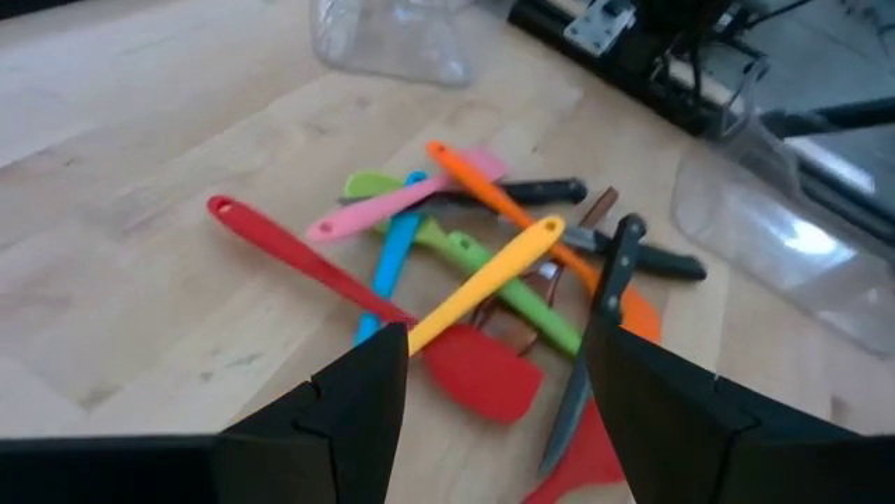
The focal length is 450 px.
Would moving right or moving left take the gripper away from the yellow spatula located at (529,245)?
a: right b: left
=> b
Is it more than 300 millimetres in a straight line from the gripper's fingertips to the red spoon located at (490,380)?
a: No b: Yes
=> a
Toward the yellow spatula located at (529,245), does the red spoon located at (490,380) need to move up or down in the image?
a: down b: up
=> b
